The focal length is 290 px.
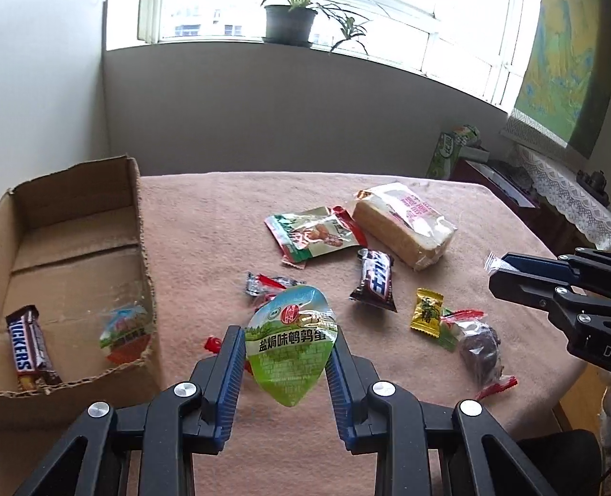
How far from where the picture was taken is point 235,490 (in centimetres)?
11.7

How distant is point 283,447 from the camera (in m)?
0.143

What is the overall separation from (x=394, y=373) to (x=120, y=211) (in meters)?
0.317

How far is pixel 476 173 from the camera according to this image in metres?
0.853

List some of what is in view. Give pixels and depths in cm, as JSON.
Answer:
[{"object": "green quail egg pack", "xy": [290, 347], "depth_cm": 10.6}, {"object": "green-red snack bag", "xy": [314, 237], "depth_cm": 29.3}, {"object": "pink tablecloth", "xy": [213, 237], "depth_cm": 28.1}]

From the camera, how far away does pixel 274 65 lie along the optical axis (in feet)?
2.195

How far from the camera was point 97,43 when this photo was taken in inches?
17.24

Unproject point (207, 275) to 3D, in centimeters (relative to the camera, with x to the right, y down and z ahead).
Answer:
(-8.3, 2.4, 24.1)

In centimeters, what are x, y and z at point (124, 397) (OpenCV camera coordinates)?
(-9.2, 7.7, 11.6)

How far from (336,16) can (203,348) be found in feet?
2.342

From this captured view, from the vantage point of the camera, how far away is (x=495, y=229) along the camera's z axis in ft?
1.384

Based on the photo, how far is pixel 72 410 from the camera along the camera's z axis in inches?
4.02

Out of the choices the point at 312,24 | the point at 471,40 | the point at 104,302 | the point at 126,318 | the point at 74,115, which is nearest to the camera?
the point at 126,318

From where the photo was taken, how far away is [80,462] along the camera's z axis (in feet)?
0.134

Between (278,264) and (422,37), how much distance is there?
1897 mm

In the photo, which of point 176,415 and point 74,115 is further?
point 74,115

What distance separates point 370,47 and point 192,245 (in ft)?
5.488

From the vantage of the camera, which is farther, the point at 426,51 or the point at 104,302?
the point at 426,51
